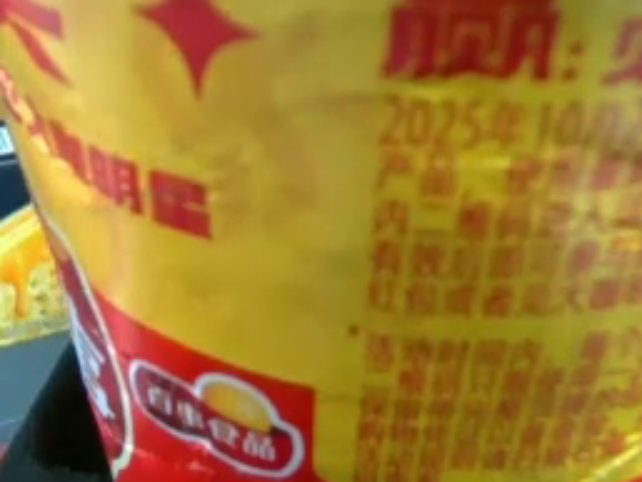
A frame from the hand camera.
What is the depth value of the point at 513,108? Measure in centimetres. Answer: 4.2
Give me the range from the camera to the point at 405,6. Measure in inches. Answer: 1.5
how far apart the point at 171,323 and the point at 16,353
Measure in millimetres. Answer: 359
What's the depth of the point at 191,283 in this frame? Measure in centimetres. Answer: 5.1
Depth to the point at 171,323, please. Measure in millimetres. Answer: 54
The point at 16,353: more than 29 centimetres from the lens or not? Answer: Yep
